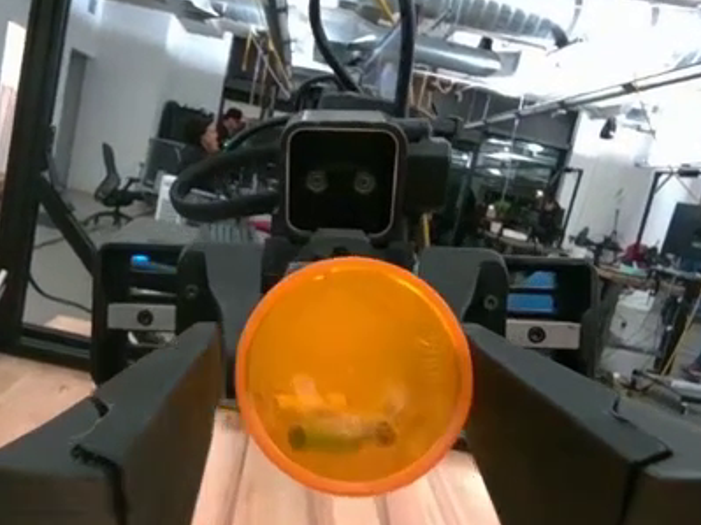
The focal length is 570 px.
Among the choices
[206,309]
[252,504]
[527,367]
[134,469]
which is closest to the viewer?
[134,469]

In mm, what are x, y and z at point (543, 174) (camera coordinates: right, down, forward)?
(1745, -807, 5361)

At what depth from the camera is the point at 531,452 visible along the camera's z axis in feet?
0.272

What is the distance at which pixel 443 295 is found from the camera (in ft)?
0.651

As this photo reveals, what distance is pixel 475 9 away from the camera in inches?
168.35

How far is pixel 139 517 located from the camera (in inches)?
2.46

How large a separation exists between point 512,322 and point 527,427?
0.465ft

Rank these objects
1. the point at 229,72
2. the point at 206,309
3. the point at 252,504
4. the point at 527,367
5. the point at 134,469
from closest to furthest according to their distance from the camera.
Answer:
1. the point at 134,469
2. the point at 527,367
3. the point at 206,309
4. the point at 252,504
5. the point at 229,72

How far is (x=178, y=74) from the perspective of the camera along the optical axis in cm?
504.0

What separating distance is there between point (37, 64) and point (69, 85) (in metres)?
5.094

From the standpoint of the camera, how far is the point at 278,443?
0.318 feet

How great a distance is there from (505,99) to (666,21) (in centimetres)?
144.7

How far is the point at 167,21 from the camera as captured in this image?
5.010 metres

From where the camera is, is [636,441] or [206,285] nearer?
[636,441]

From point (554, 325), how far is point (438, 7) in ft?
15.098

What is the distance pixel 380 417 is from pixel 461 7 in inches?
184.46

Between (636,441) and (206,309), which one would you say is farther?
(206,309)

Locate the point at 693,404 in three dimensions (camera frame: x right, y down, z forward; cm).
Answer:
(236.1, 98.5, 421.4)

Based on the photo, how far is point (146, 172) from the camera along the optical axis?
4.844 metres

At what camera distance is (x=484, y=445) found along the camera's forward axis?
9.5 cm

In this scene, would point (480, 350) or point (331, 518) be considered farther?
point (331, 518)

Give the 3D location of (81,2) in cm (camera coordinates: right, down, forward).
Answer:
(-248.7, -241.1, 491.7)

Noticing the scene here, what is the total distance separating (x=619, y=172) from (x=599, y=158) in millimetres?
209
